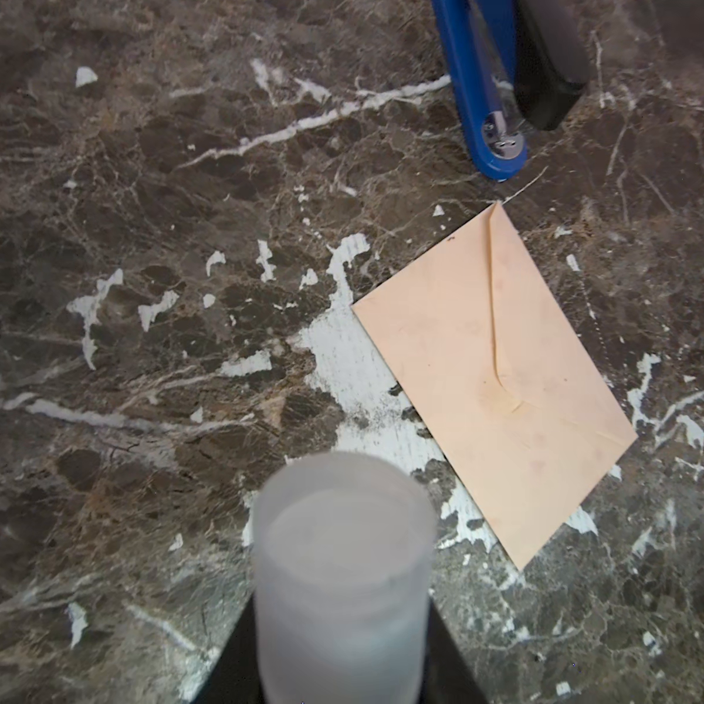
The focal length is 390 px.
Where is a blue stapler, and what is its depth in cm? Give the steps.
Pixel: (530, 30)
Endpoints: (454, 93), (588, 61)
Size in pixels = √((588 − 454)² + (93 − 61)²) = 138 px
Real size ≈ 7.0 cm
Distance from the camera = focal length × real size ÷ size in pixels = 390 × 7.0 ÷ 138 = 19.8 cm
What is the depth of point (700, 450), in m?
0.26
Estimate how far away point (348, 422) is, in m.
0.20
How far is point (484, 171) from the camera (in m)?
0.24
